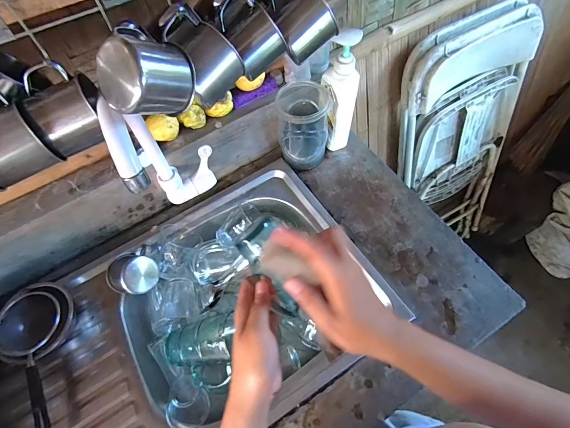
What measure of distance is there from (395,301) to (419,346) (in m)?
0.219

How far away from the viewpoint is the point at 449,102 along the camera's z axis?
909mm

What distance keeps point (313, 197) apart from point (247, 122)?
0.196 meters

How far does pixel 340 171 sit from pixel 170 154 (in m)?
0.340

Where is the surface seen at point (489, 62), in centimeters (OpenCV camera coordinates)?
(56.2, -41.7, 88.5)

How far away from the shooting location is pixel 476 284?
542 mm

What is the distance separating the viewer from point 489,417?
300 mm

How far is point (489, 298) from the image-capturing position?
20.86 inches

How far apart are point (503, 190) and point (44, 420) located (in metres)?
1.570

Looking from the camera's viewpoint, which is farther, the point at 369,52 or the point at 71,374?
the point at 369,52

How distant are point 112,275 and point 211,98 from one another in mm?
396

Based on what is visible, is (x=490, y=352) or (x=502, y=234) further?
(x=502, y=234)

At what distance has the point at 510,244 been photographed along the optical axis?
1.379m

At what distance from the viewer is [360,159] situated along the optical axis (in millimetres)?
681

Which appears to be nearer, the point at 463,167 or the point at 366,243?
the point at 366,243

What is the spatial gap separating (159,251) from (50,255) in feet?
0.667

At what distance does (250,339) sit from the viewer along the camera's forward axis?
30.2 centimetres

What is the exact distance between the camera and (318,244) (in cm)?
31.3

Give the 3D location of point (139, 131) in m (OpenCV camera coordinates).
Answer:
(-0.210, -0.118, 0.463)

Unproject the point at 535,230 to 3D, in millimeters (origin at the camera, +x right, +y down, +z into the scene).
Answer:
(1102, 74, 1412)

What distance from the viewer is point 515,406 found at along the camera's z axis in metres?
0.294

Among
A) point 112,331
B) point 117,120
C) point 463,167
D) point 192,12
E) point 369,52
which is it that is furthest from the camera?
point 463,167

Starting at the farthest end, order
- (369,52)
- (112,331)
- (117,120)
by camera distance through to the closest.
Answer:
(369,52) > (112,331) > (117,120)
